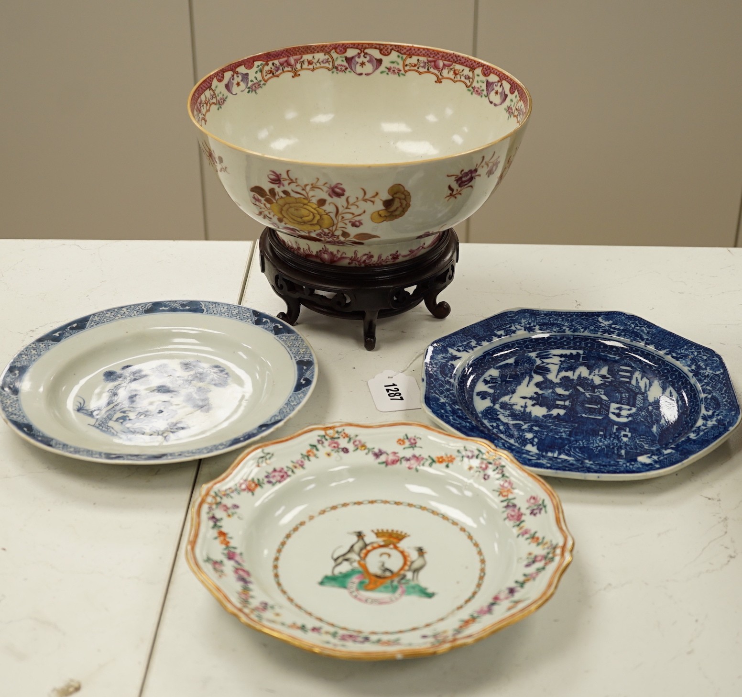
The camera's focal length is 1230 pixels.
Query: Give the true size of the armorial soup plate near (379, 539) along its longest axis. [cm] Tell me briefly.
Result: About 24.4 centimeters.
Query: How far off is the carved wooden stand near (359, 284) from the armorial soup plate near (379, 539), in cm? Tell me briefly.
Result: Estimated: 23.5 centimeters.
Query: What distance separates the carved wooden stand from the camera, in cm? Tell me briefly.
Result: 96.0 centimeters from the camera.
